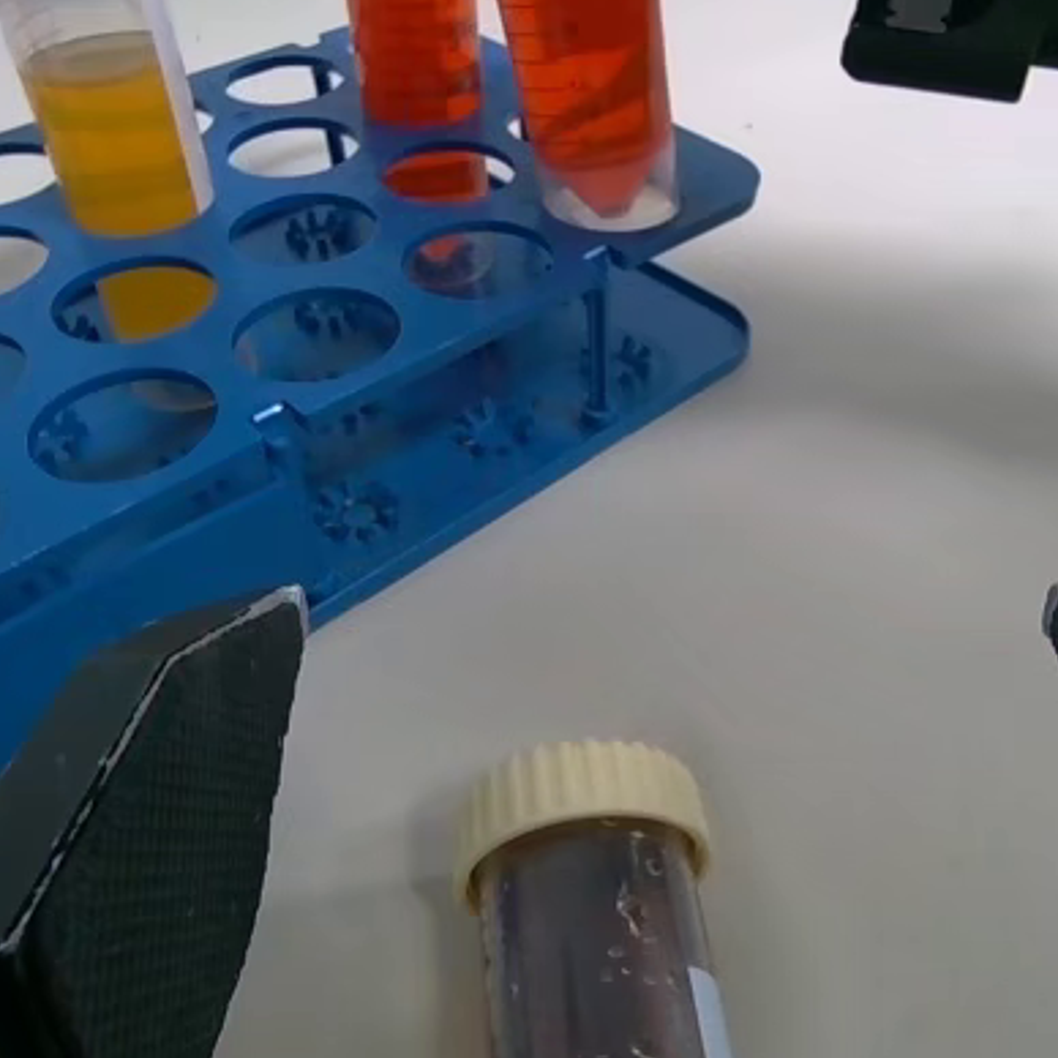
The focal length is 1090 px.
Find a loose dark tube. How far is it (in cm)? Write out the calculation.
Pixel: (595, 974)
Endpoints: (485, 982), (707, 952)
Apparent span = sqrt((707 - 485)**2 + (982 - 952)**2) = 224 px
Actual span ~ 2.7 cm
Distance from the camera = focal length * actual span / apparent span = 1090 * 2.7 / 224 = 13.1 cm
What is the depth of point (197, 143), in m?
0.213
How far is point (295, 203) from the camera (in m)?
0.222
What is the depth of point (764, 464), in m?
0.225
